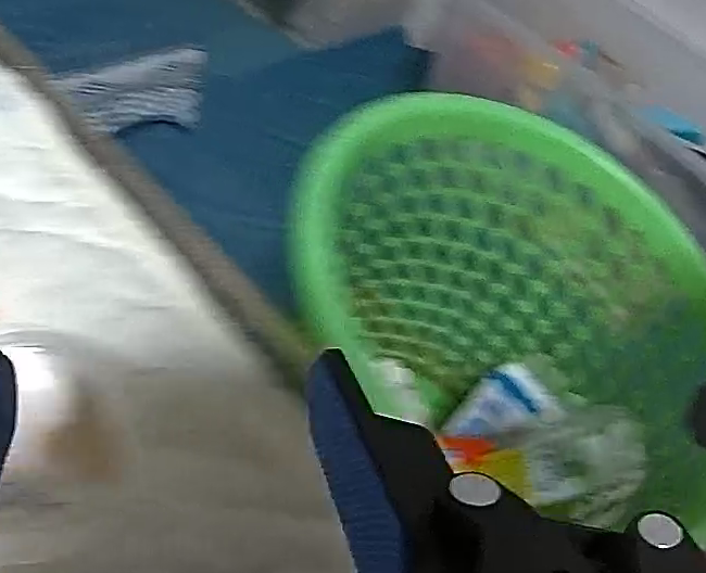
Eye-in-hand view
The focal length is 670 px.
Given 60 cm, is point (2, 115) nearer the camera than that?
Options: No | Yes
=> Yes
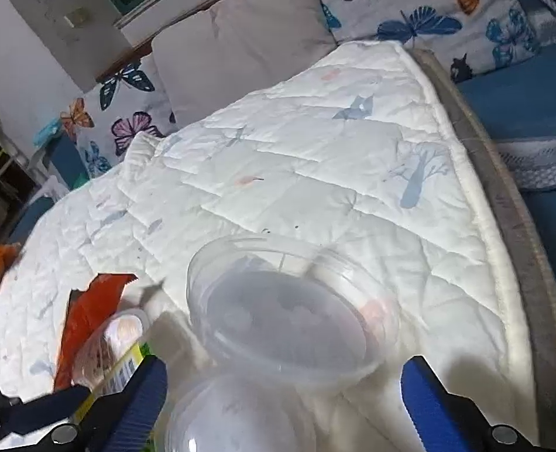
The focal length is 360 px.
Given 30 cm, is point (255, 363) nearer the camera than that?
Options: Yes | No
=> Yes
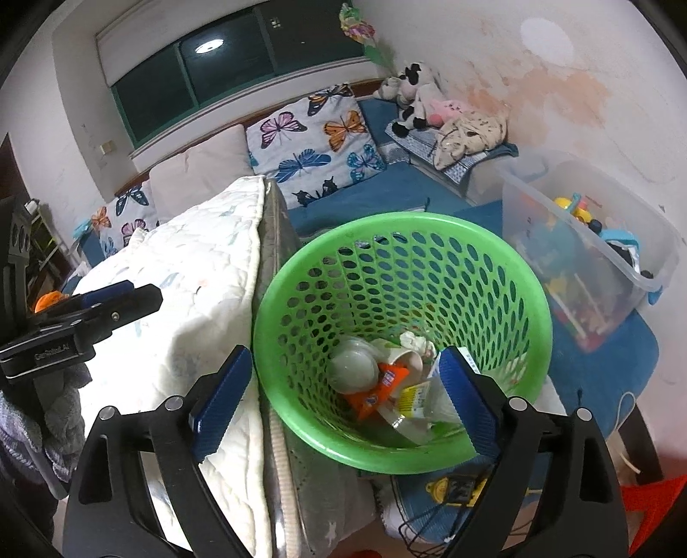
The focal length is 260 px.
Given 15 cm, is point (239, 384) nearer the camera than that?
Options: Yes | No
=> Yes
